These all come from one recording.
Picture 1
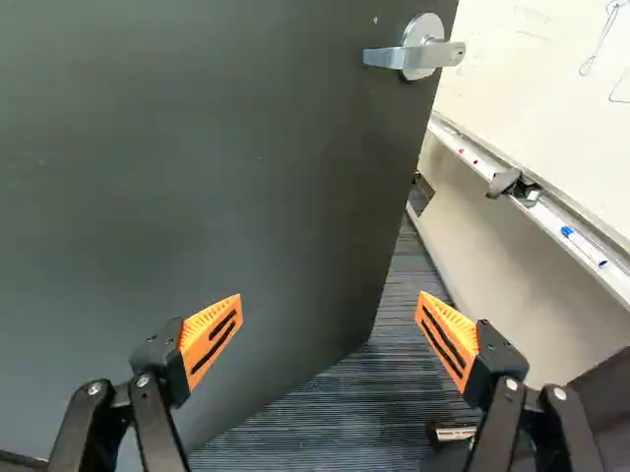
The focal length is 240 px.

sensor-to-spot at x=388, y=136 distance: 405 millimeters.
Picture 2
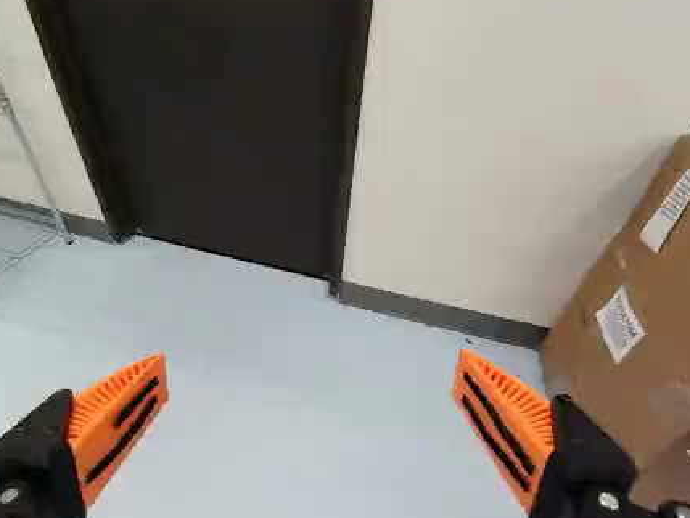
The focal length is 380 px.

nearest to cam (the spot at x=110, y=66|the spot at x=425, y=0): The spot at x=425, y=0.
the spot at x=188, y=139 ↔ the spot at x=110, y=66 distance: 297 millimeters.
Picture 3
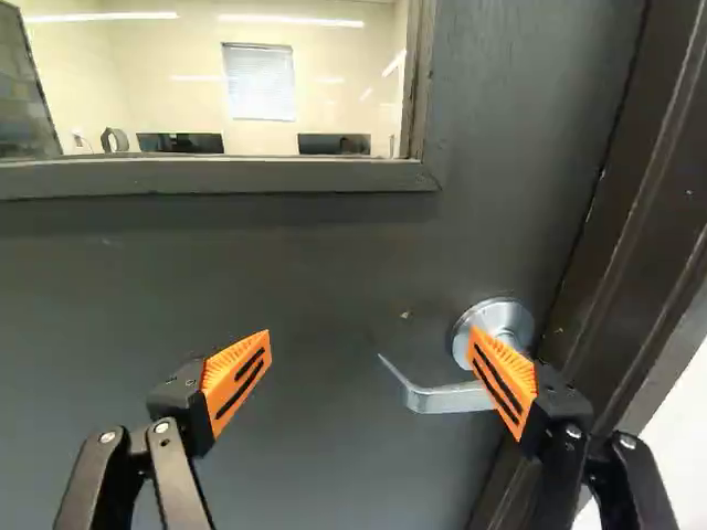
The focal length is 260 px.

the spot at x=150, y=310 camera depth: 203 millimeters.
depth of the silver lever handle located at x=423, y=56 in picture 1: 287 millimeters.
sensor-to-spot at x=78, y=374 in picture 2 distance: 982 millimeters.
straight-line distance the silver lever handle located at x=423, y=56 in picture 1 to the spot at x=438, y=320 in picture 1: 322 millimeters.
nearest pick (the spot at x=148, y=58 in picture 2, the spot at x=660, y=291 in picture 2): The spot at x=660, y=291 in picture 2.
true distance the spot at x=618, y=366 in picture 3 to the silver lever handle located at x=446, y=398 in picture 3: 146 millimeters.
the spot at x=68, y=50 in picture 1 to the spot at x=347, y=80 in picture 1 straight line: 281 millimeters.
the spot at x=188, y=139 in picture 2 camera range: 1160 millimeters.
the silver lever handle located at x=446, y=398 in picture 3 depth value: 198 millimeters.
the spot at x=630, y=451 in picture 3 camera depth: 92 millimeters.
